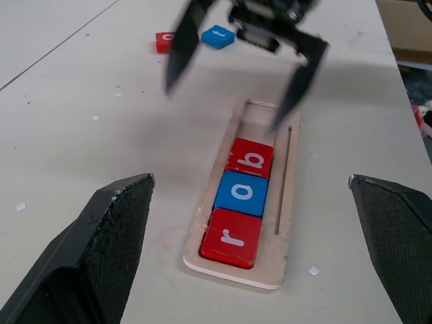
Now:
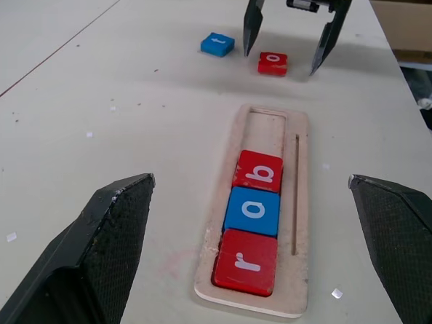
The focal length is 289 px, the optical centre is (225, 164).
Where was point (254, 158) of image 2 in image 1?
[246, 145]
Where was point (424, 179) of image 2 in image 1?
[408, 172]
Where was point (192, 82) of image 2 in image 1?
[194, 73]
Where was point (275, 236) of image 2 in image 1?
[260, 217]
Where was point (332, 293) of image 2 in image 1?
[309, 270]
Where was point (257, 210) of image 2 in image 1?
[246, 193]
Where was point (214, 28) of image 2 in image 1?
[219, 22]
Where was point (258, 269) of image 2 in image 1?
[242, 244]
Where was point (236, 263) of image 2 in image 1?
[222, 238]
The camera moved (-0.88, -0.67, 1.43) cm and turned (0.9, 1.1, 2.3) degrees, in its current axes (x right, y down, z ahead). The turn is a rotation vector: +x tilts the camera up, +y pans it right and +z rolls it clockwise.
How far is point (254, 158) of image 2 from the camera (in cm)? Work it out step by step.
Same point in image 1: (246, 145)
Lens distortion: small
Corrected for the turn = (246, 145) rotated by (-0.9, -1.1, -2.3) degrees = (240, 149)
Disparity in x = 240 - 254 = -14 px
Pixels from centre = 240 - 225 = 15 px
Depth = (focal length × move right - pixels from centre × move ahead) / disparity = (289 × (-0.88) - 15 × 1.43) / (-14) = (-254.32 - 21.45) / (-14) = -275.77 / (-14) = 19.7 cm
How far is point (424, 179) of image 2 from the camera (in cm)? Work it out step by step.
Same point in image 1: (408, 172)
Lens distortion: small
Corrected for the turn = (408, 172) rotated by (-0.9, -1.1, -2.3) degrees = (401, 169)
Disparity in x = 401 - 424 = -23 px
Pixels from centre = 401 - 225 = 176 px
Depth = (focal length × move right - pixels from centre × move ahead) / disparity = (289 × (-0.88) - 176 × 1.43) / (-23) = (-254.32 - 251.68) / (-23) = -506 / (-23) = 22.0 cm
